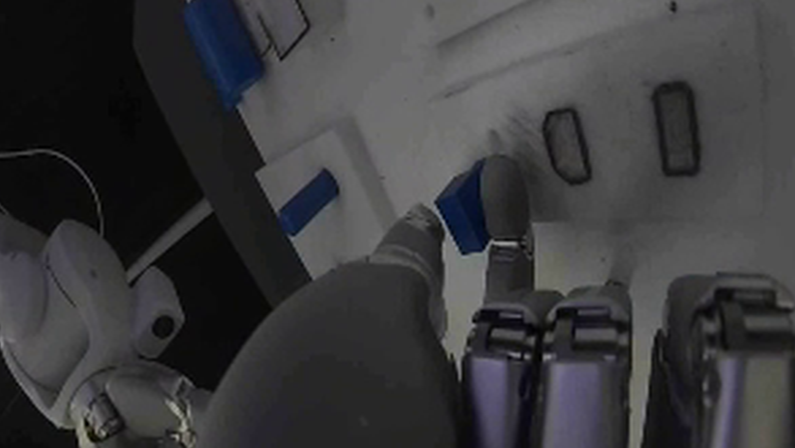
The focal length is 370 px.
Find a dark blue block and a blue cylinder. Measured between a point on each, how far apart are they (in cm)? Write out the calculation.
Dark blue block: pixel (215, 23), depth ≈ 18.8 cm
Blue cylinder: pixel (324, 185), depth ≈ 21.1 cm
Offset across the image ≈ 10.9 cm
Depth offset = 21.1 - 18.8 = 2.3 cm
Total distance = sqrt(offset across the image^2 + depth offset^2) = sqrt(10.9^2 + 2.3^2) = 11.1 cm
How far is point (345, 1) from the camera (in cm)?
15.3
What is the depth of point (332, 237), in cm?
25.9
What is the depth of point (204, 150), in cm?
42.1
